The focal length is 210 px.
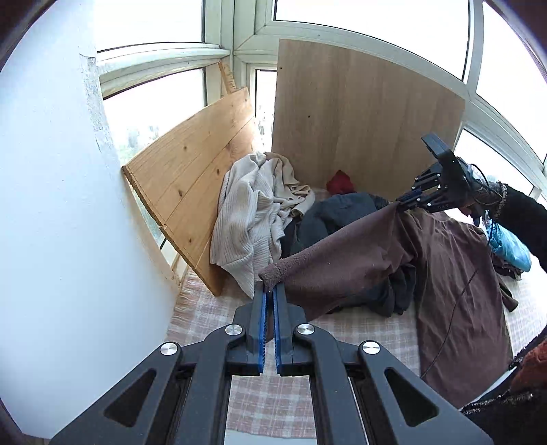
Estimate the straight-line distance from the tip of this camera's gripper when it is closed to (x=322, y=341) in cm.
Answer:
6.5

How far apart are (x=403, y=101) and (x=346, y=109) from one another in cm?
16.4

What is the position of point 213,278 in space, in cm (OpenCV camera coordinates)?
(-10.0, 8.1, 35.3)

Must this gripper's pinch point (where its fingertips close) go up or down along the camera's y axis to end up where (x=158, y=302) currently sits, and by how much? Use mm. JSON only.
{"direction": "down", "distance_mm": 79}

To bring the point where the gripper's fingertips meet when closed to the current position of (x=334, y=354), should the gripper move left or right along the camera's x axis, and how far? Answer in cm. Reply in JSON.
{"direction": "right", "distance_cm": 2.2}

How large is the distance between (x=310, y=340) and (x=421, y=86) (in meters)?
0.614

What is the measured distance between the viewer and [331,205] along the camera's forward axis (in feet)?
1.254

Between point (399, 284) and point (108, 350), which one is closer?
point (108, 350)

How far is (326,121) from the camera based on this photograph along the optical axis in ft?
1.472

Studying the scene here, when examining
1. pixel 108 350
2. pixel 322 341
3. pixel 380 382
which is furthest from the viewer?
pixel 108 350

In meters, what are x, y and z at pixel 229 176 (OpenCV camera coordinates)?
(-0.075, -0.102, 0.371)

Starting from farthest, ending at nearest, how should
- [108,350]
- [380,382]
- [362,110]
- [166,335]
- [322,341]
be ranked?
[362,110] → [166,335] → [108,350] → [322,341] → [380,382]

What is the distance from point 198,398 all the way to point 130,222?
0.813ft

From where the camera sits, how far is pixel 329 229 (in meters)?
0.379

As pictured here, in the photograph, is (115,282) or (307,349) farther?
(115,282)

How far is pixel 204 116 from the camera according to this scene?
0.300 meters

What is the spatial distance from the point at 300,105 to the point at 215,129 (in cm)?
22.7

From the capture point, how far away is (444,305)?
341 millimetres

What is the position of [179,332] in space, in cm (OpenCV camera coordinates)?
(-16.2, 17.8, 31.9)

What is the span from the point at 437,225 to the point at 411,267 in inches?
10.04

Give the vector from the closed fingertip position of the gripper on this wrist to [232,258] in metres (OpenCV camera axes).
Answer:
(-0.059, 0.006, 0.193)

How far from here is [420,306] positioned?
1.187ft

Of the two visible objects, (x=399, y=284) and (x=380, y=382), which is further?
(x=399, y=284)

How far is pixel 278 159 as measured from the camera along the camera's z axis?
518mm

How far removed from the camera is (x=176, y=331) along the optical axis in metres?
0.319

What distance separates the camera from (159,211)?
22.8 cm

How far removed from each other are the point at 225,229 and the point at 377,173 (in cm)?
45.3
